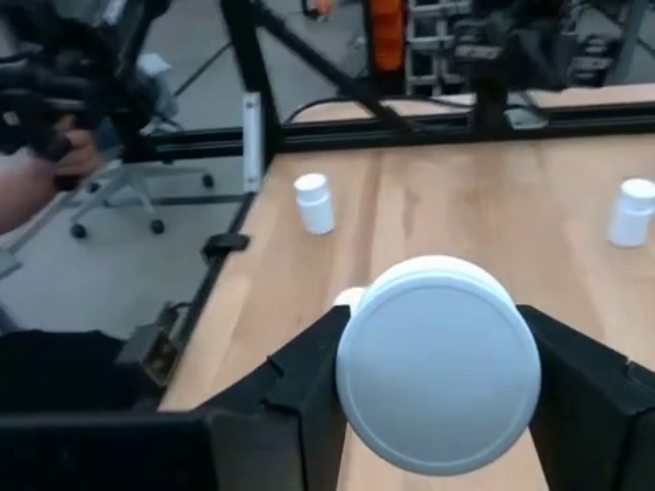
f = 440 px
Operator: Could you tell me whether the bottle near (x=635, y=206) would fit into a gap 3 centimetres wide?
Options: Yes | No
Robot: No
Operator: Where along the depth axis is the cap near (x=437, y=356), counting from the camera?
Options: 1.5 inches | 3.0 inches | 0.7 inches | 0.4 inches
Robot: 3.0 inches
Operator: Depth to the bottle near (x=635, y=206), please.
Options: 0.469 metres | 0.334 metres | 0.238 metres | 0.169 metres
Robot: 0.469 metres
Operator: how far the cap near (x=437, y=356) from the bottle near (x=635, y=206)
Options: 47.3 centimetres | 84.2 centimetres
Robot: 47.3 centimetres
